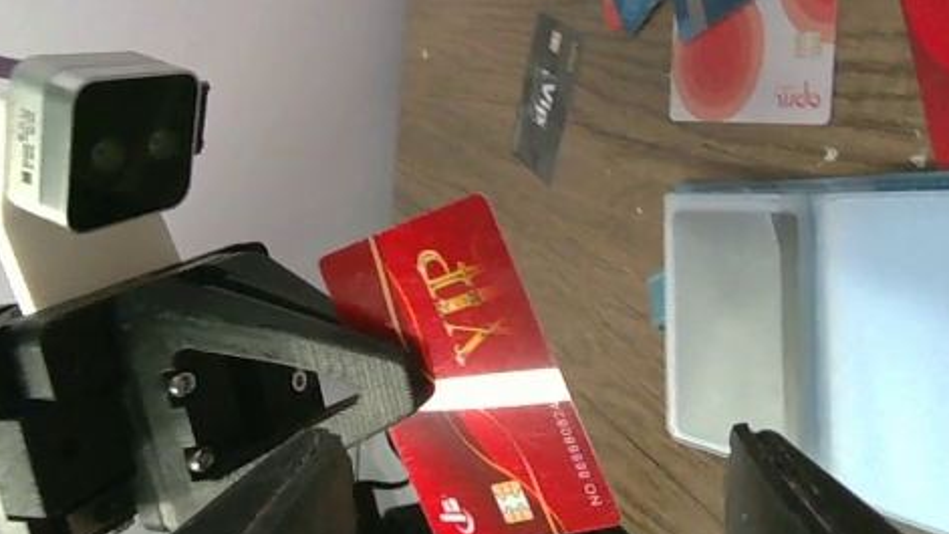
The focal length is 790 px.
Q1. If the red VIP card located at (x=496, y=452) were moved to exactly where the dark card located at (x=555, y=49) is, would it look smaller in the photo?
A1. Yes.

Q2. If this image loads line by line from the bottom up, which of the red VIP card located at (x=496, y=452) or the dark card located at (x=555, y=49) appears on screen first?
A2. The red VIP card.

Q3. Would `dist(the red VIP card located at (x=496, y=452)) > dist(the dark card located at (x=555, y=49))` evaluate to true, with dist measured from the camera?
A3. No.

